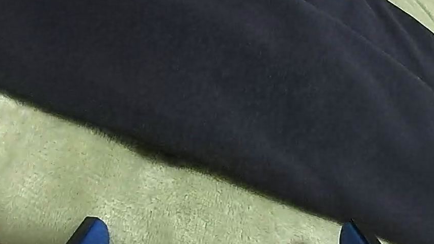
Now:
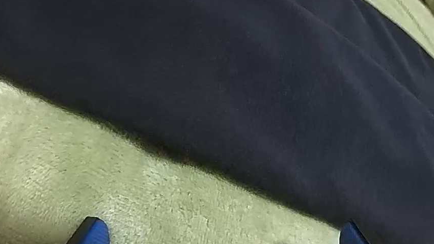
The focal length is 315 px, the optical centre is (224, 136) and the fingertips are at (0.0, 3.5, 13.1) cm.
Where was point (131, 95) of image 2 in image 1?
[123, 98]
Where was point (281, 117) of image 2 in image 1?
[280, 113]
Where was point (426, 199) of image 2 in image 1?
out of view
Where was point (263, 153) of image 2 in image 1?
[261, 150]
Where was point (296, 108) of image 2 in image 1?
[296, 104]
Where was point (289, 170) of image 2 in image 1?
[290, 170]
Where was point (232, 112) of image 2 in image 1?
[227, 110]
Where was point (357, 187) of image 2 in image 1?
[364, 183]
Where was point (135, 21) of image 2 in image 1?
[126, 26]
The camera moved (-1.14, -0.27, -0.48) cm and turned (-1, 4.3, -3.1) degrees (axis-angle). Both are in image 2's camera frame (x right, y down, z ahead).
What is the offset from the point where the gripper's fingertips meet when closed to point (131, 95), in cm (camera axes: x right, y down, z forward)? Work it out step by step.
In image 1: (123, 98)
Lens distortion: small
Without the rotation = (123, 98) rotated by (1, -4.3, 3.1) degrees = (98, 85)
Disparity in x = 98 - 131 = -33 px
Pixels from centre = 98 - 224 = -126 px
Depth = (focal length * move right - pixels from centre * move ahead) / disparity = (315 * (-1.14) - (-126) * (-0.48)) / (-33) = (-359.1 - 60.48) / (-33) = -419.58 / (-33) = 12.7 cm
Right of the camera ~ -3.9 cm
Down from the camera ~ -1.7 cm
Offset = (right, down, depth) - fingertips = (-3.9, -1.7, 12.7) - (0.0, 3.5, 13.1) = (-3.9, -5.2, -0.4) cm
Between the fingers? no
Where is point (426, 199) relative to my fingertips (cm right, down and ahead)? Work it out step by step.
In image 1: out of view, so can't triangulate
Depth by eye ~ 18.8 cm
Right of the camera ~ 14.5 cm
Down from the camera ~ 4.5 cm
Offset = (right, down, depth) - fingertips = (14.5, 4.5, 18.8) - (0.0, 3.5, 13.1) = (14.5, 1.0, 5.7) cm
Between the fingers? no
